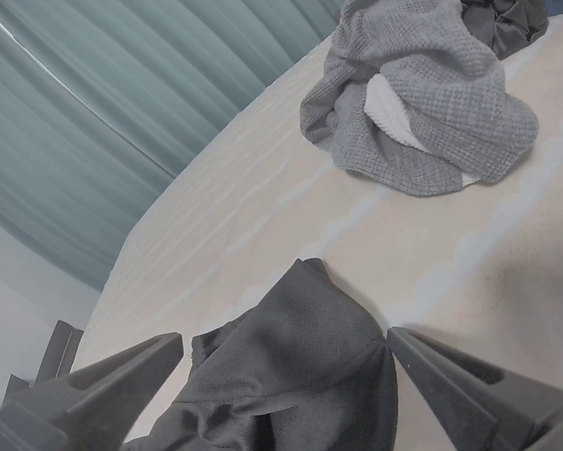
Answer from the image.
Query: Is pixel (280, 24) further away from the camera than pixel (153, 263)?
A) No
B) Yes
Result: B
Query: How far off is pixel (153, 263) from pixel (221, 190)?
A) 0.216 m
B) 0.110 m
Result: A
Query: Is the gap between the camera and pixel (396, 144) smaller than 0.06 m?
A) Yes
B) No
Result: B
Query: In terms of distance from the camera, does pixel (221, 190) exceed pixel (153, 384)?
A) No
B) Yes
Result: B
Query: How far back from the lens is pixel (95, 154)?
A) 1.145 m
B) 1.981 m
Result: A
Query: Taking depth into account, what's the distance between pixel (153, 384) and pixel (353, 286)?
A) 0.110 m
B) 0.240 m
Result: A
